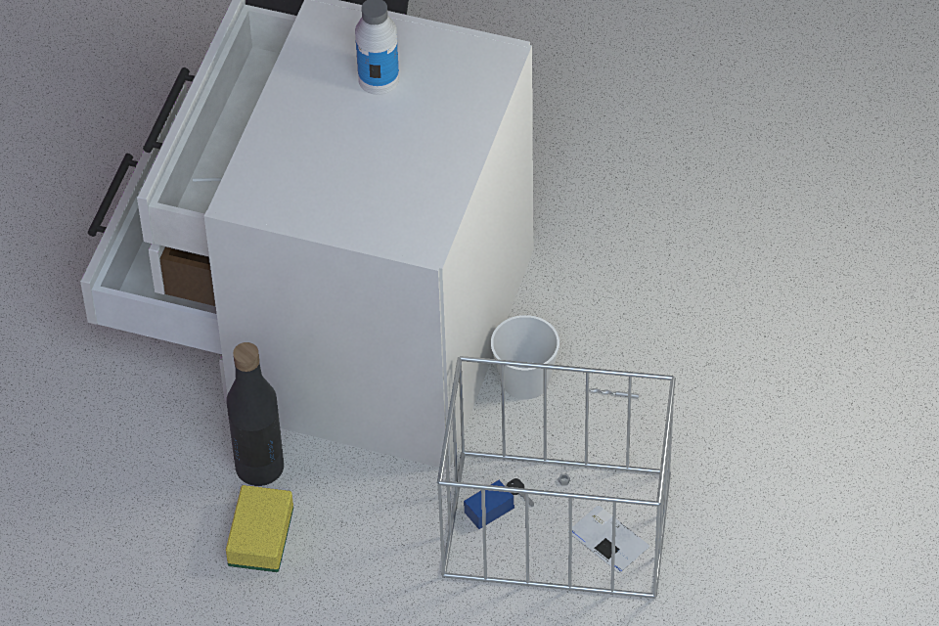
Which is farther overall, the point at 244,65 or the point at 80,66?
the point at 80,66

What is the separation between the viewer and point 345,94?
390.8 cm

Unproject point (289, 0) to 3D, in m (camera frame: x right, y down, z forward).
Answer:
(-0.245, -0.425, 4.518)

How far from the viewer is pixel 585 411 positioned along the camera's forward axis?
12.991 feet

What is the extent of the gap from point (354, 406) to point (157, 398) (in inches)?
10.83

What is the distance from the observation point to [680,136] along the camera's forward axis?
14.338 feet

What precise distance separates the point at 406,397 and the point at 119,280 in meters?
0.402

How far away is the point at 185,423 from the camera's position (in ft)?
13.462

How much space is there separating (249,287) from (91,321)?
278mm

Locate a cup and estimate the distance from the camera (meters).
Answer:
[525,346], 4.128 meters

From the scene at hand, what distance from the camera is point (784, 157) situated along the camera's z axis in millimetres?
4344

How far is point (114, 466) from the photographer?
4.066 m

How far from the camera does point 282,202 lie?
12.497 feet

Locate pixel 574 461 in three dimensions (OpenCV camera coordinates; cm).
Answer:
(12.8, 18.0, 404.9)

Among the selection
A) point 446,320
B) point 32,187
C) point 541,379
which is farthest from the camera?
point 32,187

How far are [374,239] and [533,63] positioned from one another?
750 millimetres

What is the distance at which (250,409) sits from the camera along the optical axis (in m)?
3.926

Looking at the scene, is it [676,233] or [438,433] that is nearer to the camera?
[438,433]

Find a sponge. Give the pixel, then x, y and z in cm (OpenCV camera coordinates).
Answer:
[259,528], at (-25.0, 25.7, 396.2)
